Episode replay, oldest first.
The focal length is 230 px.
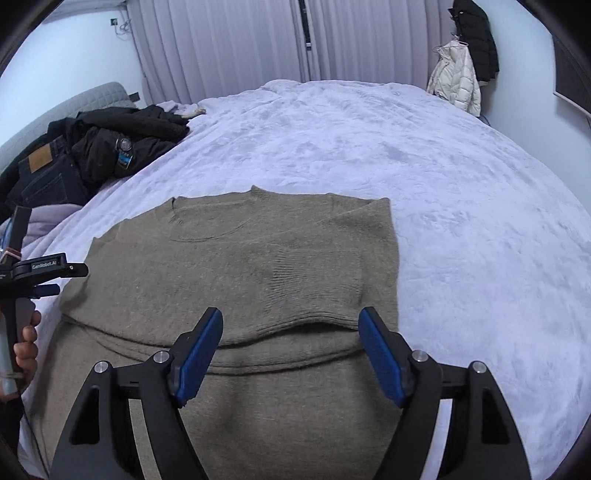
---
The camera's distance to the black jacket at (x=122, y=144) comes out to 42.2 cm.
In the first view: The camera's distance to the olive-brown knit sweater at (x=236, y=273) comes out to 19.9 cm.
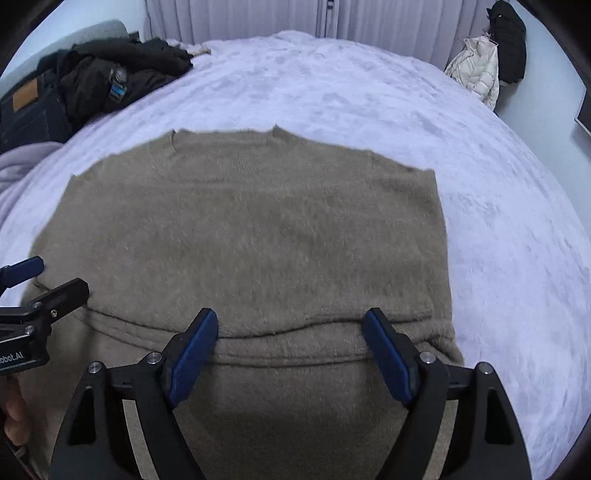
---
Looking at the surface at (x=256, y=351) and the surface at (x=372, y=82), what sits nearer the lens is the surface at (x=256, y=351).
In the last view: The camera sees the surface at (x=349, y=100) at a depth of 28.9 cm.
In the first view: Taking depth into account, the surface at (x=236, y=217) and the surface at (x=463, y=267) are 25.5 cm apart.
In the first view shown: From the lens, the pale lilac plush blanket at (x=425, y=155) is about 29.9 cm away.
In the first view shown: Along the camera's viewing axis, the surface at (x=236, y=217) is 26.7 cm out.
